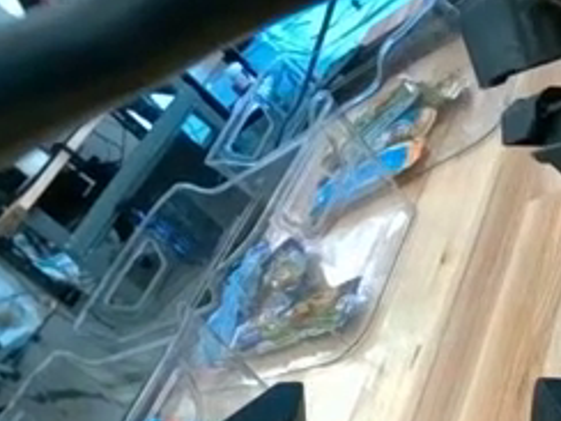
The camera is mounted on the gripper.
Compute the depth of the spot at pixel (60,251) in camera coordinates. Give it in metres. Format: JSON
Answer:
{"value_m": 3.63}
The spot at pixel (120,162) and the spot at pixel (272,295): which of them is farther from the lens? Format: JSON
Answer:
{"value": "spot at pixel (120,162)"}
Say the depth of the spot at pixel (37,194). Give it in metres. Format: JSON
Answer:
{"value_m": 3.63}
